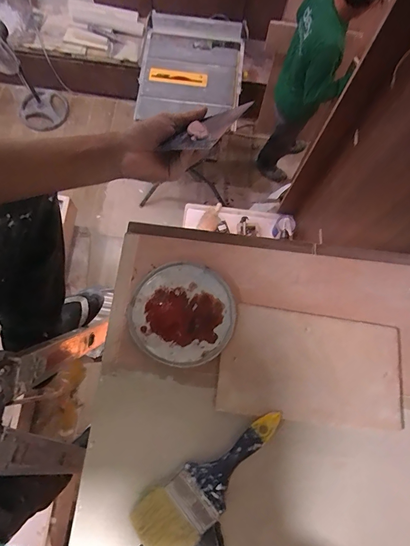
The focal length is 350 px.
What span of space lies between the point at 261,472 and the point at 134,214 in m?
2.172

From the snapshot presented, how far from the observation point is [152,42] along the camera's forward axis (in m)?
1.807

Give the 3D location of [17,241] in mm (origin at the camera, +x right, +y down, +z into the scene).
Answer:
(-268, -46, 500)

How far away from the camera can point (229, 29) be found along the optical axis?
5.250 ft

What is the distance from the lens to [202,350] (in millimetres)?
491

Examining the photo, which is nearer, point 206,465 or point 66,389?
point 206,465

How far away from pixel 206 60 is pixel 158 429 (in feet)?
6.090

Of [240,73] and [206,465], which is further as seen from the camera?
[240,73]

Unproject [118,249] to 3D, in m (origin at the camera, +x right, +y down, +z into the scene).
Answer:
(-0.601, -0.162, 2.421)

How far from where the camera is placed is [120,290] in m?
0.532

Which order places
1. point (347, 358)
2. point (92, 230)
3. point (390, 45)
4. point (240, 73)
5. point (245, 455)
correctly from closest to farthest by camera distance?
point (245, 455), point (347, 358), point (390, 45), point (240, 73), point (92, 230)

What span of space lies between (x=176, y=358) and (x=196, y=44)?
2042 millimetres

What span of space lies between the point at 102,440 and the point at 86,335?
34.9 centimetres

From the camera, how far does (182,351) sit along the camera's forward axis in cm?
49.2

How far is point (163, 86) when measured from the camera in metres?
1.745

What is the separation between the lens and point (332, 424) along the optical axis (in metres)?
0.473

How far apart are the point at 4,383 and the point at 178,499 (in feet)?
0.909

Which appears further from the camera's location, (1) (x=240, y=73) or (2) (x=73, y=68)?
(2) (x=73, y=68)

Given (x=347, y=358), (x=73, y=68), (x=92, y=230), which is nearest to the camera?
(x=347, y=358)

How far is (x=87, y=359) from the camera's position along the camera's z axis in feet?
7.772

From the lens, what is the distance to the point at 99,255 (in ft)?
7.960

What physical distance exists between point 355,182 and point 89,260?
70.28 inches

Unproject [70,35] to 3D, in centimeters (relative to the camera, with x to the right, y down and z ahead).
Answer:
(-77.5, -136.7, 201.3)
